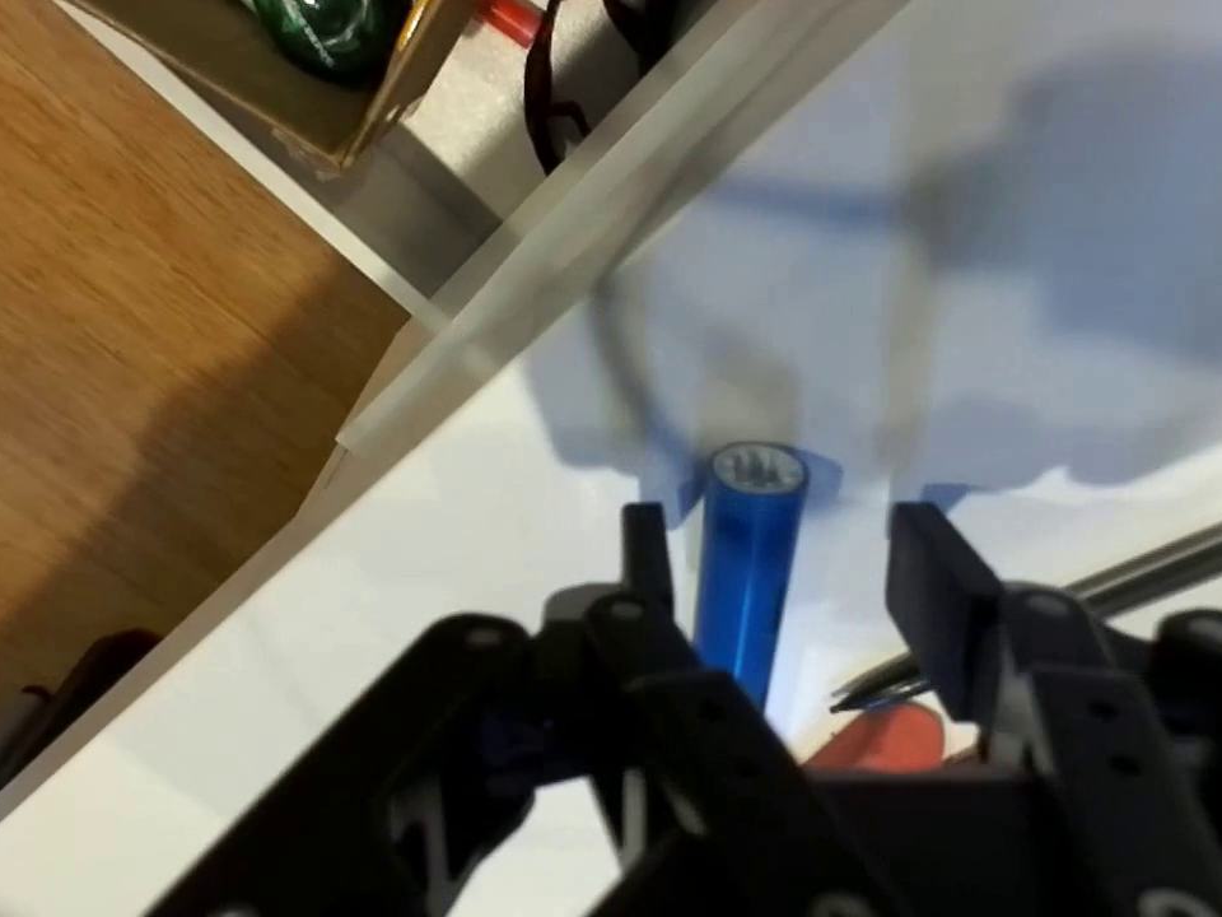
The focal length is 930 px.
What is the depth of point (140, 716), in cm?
22.4
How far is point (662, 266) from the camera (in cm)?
15.9
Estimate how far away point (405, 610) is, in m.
0.201
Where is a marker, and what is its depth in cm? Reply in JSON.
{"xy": [746, 573], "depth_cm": 17.1}
